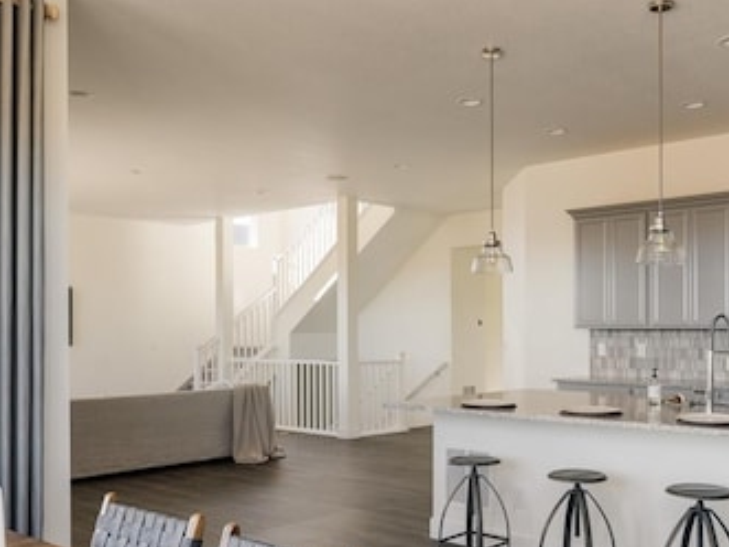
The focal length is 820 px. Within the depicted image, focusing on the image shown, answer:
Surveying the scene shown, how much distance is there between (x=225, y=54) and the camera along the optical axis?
4945 mm

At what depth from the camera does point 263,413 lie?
8.55m

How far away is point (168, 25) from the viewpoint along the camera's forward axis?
4509 millimetres

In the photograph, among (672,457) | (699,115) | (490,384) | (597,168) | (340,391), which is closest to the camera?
(672,457)

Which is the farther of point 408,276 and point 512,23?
point 408,276

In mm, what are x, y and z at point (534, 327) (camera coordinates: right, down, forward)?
(1659, 531, 7930)

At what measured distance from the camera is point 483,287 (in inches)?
471

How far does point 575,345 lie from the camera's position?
24.8 feet

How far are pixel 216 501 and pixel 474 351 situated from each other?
608 cm

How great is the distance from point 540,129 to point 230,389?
163 inches

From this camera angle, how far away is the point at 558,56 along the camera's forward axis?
191 inches

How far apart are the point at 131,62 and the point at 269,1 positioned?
1.37 meters

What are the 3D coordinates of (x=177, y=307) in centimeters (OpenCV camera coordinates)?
(-295, 56, 1327)

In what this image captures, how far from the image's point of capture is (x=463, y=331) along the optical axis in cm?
1184

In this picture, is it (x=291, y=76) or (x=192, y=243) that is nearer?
(x=291, y=76)

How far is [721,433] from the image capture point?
11.8 feet

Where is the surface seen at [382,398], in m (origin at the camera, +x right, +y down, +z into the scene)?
(0.24, 1.65, 10.79)

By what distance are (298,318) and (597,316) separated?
543 cm

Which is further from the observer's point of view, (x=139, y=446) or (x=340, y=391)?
(x=340, y=391)

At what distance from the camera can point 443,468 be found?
513 centimetres

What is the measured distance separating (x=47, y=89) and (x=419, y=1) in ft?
5.87

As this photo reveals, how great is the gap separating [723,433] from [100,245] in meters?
10.4

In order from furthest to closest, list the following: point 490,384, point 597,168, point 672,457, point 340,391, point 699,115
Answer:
point 490,384 > point 340,391 > point 597,168 > point 699,115 > point 672,457
